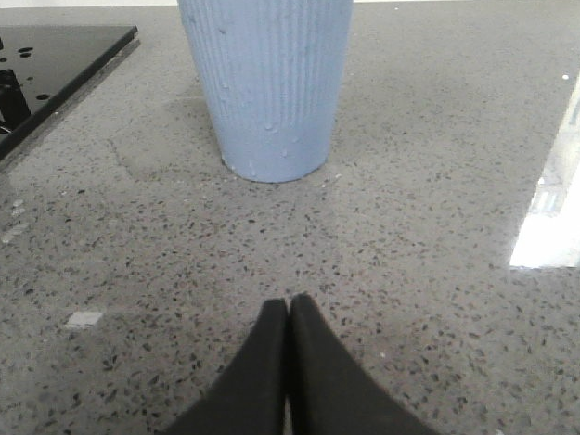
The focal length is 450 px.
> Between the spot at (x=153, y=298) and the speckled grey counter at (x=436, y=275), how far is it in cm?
10.7 cm
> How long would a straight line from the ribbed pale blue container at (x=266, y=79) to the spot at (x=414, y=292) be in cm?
10.0 cm
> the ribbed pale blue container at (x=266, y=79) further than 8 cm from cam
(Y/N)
Y
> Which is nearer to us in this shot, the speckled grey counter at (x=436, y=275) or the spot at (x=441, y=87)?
The speckled grey counter at (x=436, y=275)
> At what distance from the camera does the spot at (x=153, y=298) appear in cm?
16.8 cm
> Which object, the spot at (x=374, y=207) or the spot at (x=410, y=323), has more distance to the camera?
The spot at (x=374, y=207)
